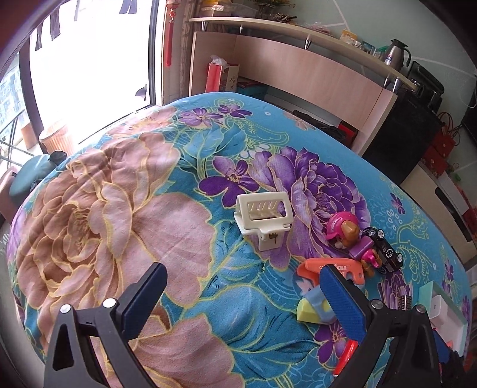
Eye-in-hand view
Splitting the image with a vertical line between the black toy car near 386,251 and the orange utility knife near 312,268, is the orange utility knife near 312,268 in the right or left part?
left

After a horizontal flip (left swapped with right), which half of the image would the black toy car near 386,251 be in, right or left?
left

